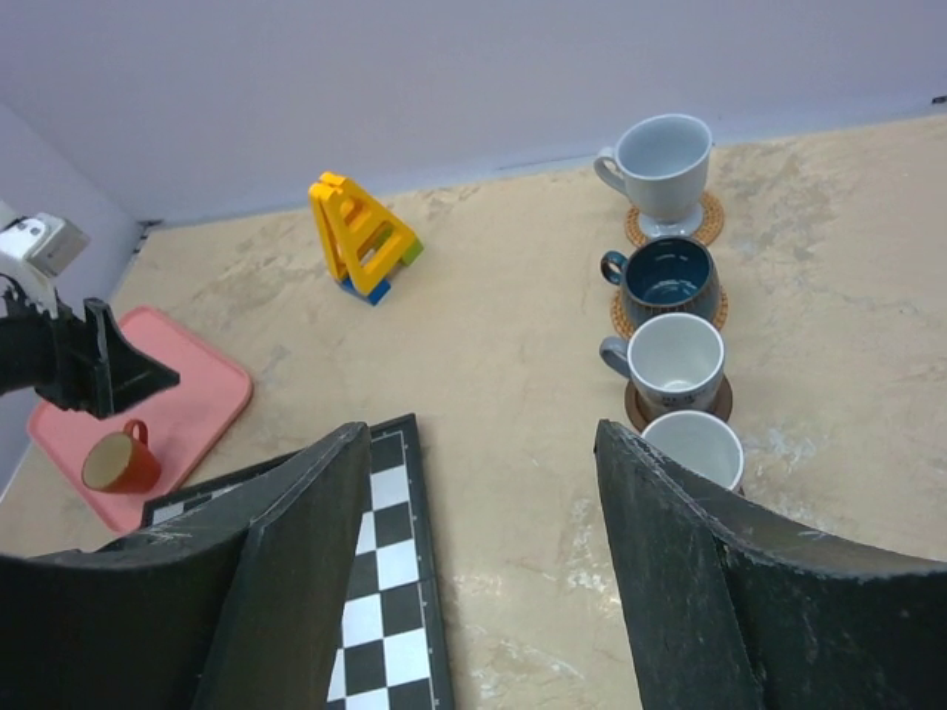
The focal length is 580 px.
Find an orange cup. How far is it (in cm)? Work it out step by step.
Position in the image: (120, 465)
Endpoints: (108, 435), (128, 493)
Apparent size = √((128 - 108)² + (493 - 435)²) = 61 px
Actual size ≈ 6.8 cm
Depth = focal length · actual size / apparent size = 580 · 6.8 / 61 = 64.7 cm
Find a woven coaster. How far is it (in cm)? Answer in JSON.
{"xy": [712, 225], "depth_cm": 58.8}
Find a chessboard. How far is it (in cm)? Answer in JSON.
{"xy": [389, 666], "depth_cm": 45.2}
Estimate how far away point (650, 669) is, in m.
0.10
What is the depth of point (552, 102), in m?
0.67
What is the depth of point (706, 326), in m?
0.43
